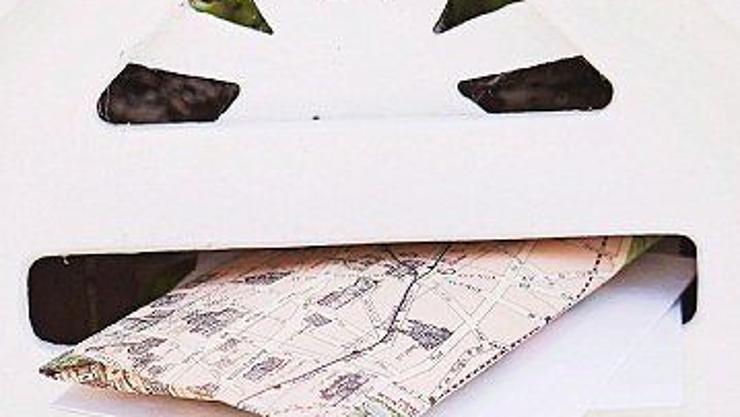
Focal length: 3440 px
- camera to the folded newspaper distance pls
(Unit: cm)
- 113.1 cm
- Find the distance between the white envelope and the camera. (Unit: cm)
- 113.5 cm
